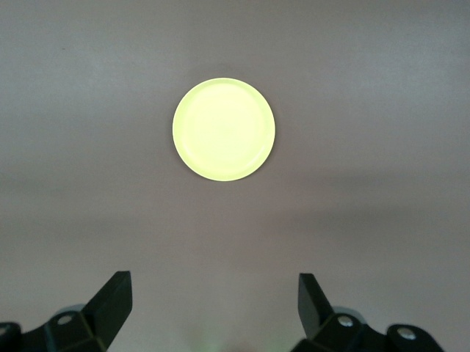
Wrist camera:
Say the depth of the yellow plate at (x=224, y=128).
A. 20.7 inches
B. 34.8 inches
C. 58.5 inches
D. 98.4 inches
A.
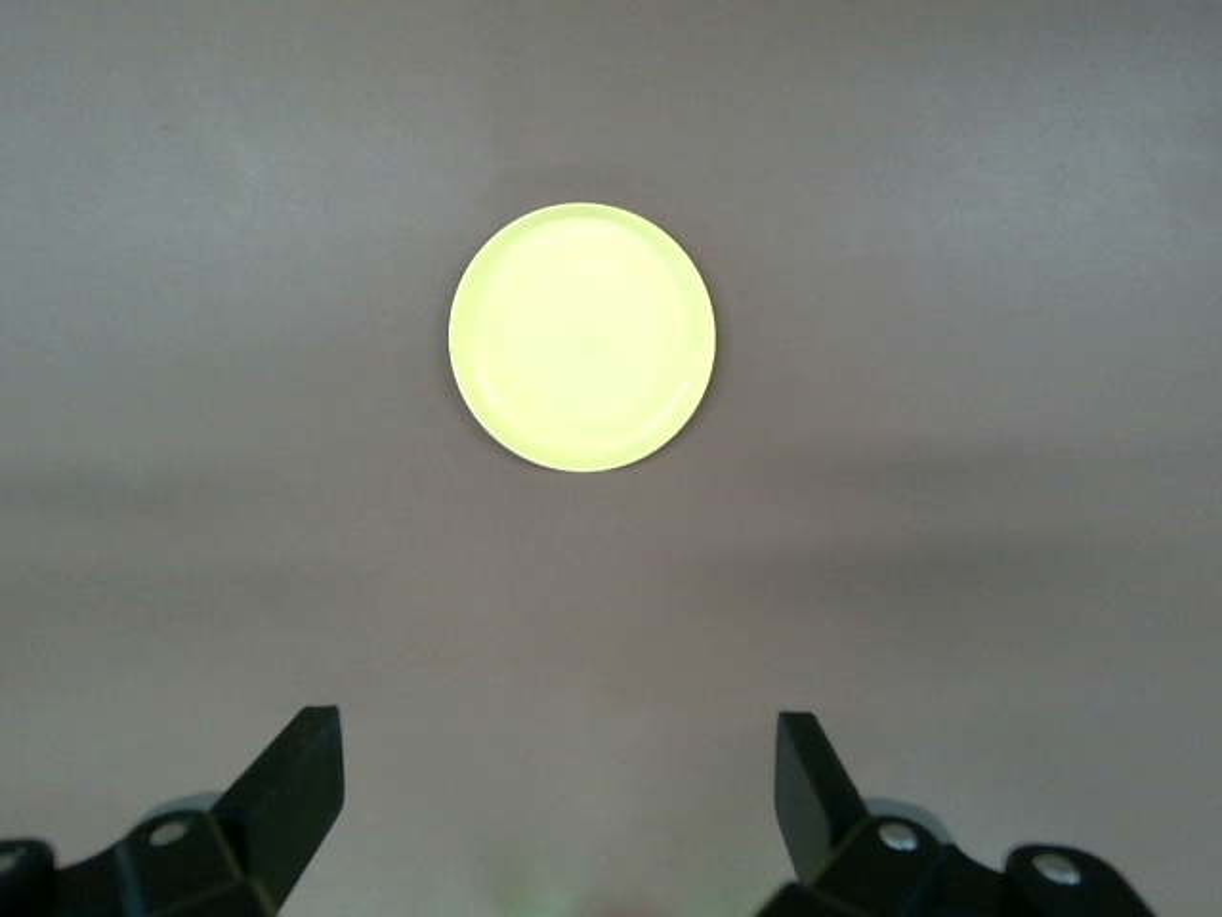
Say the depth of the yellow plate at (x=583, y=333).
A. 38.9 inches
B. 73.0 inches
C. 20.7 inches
C.
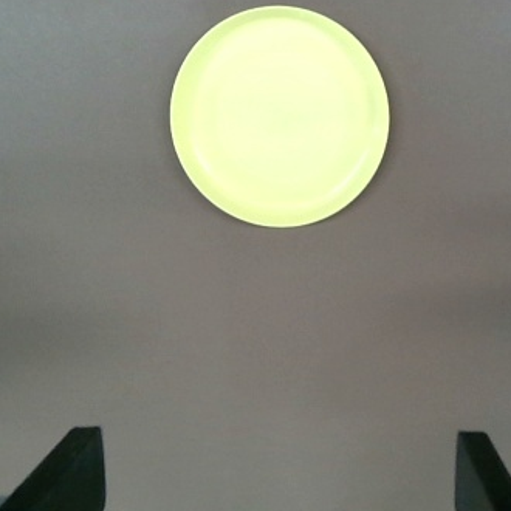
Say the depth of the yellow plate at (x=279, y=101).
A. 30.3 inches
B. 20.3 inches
B.
